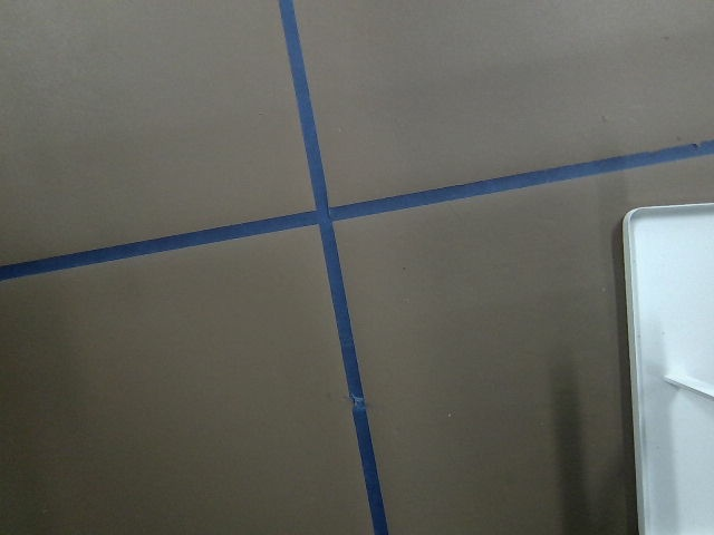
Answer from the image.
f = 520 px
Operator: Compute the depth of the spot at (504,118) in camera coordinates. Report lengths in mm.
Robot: 362 millimetres from the camera.
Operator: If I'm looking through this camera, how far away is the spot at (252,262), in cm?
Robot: It's roughly 36.5 centimetres from the lens.
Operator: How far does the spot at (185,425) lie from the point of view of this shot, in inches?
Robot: 14.4 inches from the camera.
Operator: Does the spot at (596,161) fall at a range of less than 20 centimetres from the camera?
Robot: no
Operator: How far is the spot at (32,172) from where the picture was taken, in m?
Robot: Looks like 0.365 metres.
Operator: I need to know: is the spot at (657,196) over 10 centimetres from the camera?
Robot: yes
